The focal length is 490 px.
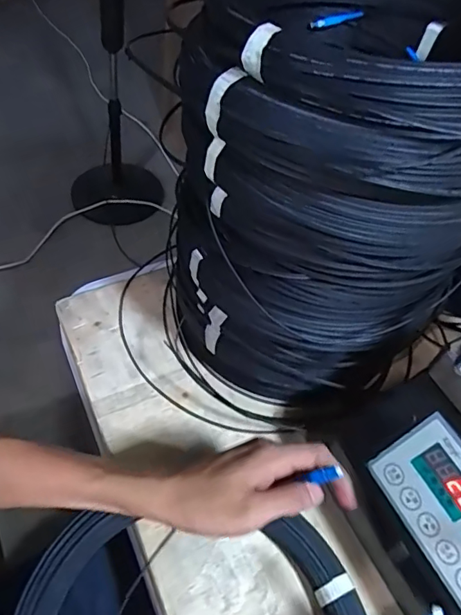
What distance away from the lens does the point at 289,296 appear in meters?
0.460

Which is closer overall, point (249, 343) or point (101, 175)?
point (249, 343)

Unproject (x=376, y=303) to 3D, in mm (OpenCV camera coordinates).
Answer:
(130, -6, 458)

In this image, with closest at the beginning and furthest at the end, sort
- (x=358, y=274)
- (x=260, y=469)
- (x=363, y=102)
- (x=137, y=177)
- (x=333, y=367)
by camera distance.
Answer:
1. (x=363, y=102)
2. (x=260, y=469)
3. (x=358, y=274)
4. (x=333, y=367)
5. (x=137, y=177)

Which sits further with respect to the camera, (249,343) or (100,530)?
(249,343)

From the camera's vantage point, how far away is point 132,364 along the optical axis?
0.638 meters

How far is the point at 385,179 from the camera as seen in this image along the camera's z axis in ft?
1.113

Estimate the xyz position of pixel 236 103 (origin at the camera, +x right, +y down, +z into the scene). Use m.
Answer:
(0.004, -0.150, 0.349)

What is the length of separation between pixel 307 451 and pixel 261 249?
6.72 inches

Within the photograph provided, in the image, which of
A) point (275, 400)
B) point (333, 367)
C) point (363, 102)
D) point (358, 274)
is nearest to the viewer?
point (363, 102)

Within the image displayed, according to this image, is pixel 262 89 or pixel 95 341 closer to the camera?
pixel 262 89

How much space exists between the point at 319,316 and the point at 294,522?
0.682ft

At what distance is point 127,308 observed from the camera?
0.685m

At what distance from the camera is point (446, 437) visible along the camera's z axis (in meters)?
0.440

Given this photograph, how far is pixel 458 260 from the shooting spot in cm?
44.8

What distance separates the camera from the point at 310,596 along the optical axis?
20.19 inches

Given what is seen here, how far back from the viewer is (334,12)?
0.501 metres

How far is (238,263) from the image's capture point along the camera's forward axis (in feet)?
1.485

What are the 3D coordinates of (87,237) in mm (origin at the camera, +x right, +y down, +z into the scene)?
(-563, -283, 1878)

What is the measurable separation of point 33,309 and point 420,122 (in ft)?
5.044

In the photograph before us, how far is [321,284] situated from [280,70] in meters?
0.190

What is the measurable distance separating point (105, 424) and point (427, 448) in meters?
0.343

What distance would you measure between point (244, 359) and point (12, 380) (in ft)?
3.850
